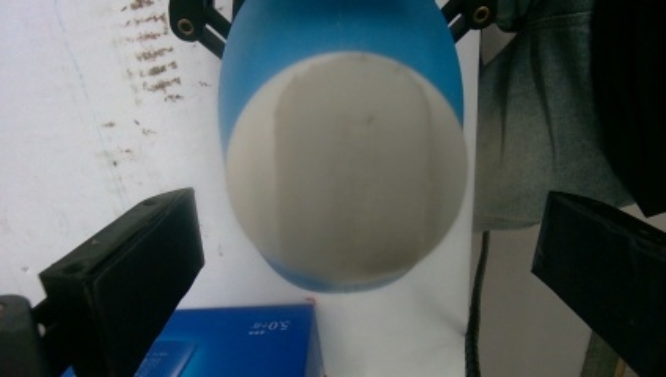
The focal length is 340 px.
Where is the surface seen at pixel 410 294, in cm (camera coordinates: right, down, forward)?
(7.1, 9.7, 31.3)

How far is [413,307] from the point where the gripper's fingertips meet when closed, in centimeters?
23.7

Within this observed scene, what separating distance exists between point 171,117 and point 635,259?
28.2cm

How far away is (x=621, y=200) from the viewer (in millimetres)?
384

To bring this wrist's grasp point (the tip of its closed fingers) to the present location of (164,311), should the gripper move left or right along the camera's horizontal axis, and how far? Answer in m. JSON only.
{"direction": "left", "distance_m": 0.048}

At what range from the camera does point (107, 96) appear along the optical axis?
0.862 ft

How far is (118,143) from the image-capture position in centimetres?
27.5

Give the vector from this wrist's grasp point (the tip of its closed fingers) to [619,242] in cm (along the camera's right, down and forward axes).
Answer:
(4.9, 0.4, -4.4)

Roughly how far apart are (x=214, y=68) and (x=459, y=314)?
0.302 m

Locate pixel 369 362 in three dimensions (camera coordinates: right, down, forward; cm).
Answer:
(3.7, 17.3, 34.0)

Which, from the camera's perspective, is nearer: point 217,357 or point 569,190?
point 217,357

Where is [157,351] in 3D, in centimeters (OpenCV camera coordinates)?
(-14.4, 13.3, 27.7)

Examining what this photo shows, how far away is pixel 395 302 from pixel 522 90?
26.3cm

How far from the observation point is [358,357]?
0.338 m

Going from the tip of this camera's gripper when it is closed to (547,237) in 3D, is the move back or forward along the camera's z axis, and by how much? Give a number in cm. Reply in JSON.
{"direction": "back", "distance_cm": 2.5}

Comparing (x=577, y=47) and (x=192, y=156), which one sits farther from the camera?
(x=577, y=47)

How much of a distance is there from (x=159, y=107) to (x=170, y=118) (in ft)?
0.037

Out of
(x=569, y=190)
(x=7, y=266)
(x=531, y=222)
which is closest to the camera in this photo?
(x=7, y=266)

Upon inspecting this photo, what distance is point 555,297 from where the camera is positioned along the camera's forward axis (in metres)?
1.034

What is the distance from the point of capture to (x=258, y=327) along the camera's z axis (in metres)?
0.295

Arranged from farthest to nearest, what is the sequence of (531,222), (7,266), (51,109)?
1. (531,222)
2. (7,266)
3. (51,109)

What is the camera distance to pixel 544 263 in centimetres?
9.0

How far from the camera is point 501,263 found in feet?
3.286

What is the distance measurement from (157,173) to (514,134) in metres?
0.360

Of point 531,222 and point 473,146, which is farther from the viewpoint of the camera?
point 531,222

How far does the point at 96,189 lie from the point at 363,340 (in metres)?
0.277

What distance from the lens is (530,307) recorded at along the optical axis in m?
1.046
